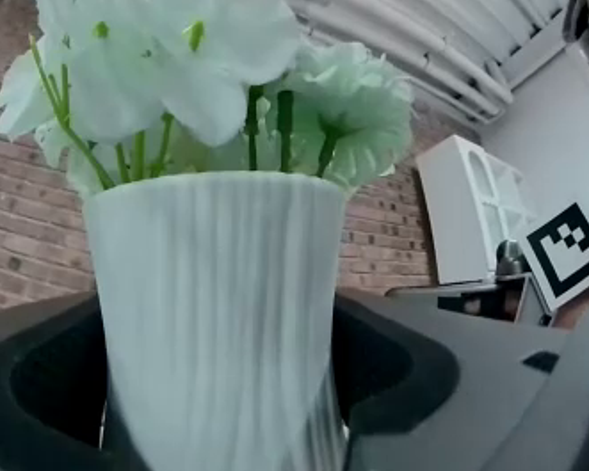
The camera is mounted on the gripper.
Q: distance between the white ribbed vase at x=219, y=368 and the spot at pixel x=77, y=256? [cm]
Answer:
Straight line: 83.2 cm.
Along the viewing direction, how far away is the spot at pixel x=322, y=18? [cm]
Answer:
The spot at pixel x=322, y=18 sits about 116.0 cm away.
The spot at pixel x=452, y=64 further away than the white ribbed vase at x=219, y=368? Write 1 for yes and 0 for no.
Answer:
1
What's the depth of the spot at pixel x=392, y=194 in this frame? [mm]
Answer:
About 1401 mm.
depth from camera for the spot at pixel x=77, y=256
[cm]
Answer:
That's 63.5 cm.
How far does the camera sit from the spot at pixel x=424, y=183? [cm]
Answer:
Estimated at 145.4 cm.
